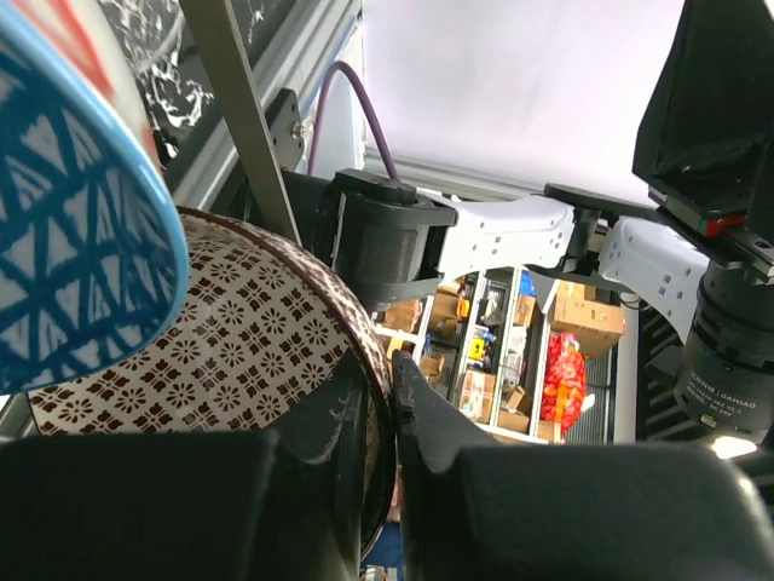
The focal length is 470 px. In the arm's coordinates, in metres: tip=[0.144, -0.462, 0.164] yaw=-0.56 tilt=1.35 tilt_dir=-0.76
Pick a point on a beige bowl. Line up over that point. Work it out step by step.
Beige bowl: at (229, 351)
Going straight down, the gripper lands at: (305, 338)
Gap right in the image ≈ -0.008 m
Gap up in the image ≈ -0.008 m
Image right, in the arm's axes = (cos(yaw), sin(yaw)) = (cos(-0.56), sin(-0.56)) = (0.847, -0.531)
Image up, in the arm's axes = (-sin(yaw), cos(yaw)) = (0.531, 0.847)
Move = gap right × image right + gap up × image up = -0.008 × (0.847, -0.531) + (-0.008) × (0.531, 0.847) = (-0.011, -0.003) m
Target = tip + move = (0.144, -0.462) + (-0.011, -0.003) = (0.133, -0.465) m
Length of the move = √((-0.011)² + (-0.003)²) = 0.011 m
Lined up before the move (within 0.02 m)? 0.011 < 0.02, so yes
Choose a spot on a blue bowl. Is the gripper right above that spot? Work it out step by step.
Blue bowl: at (74, 219)
Going straight down, the gripper lands at: (305, 338)
Gap right in the image ≈ -0.024 m
Gap up in the image ≈ 0.085 m
Image right, in the arm's axes = (cos(yaw), sin(yaw)) = (cos(-0.56), sin(-0.56)) = (0.847, -0.531)
Image up, in the arm's axes = (-sin(yaw), cos(yaw)) = (0.531, 0.847)
Move = gap right × image right + gap up × image up = -0.024 × (0.847, -0.531) + 0.085 × (0.531, 0.847) = (0.025, 0.085) m
Target = tip + move = (0.144, -0.462) + (0.025, 0.085) = (0.169, -0.377) m
Length of the move = √(0.025² + 0.085²) = 0.089 m
Lined up (within 0.02 m)? 0.089 ≥ 0.02, so no
